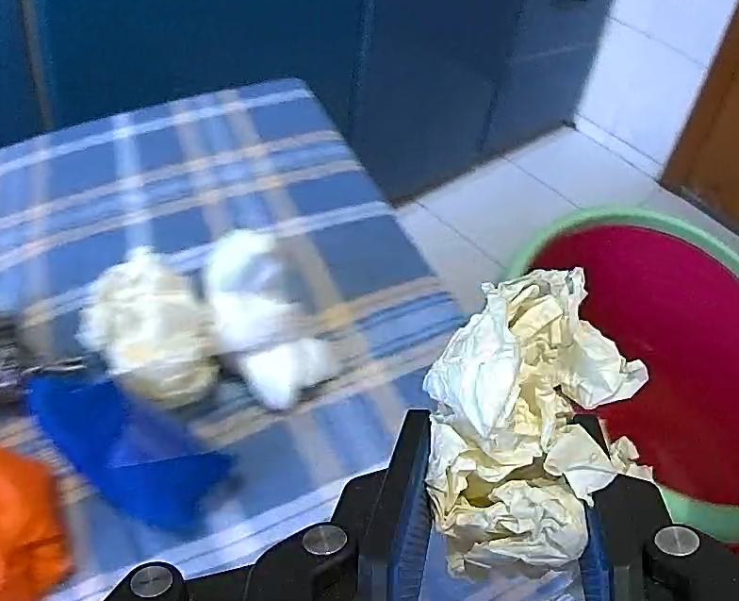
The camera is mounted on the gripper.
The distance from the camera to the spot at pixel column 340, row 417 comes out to 0.255 m.
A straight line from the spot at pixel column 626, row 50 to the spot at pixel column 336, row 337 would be 1.307 m long.
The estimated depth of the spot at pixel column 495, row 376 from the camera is 0.098 m.
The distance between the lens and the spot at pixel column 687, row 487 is 0.442 m.
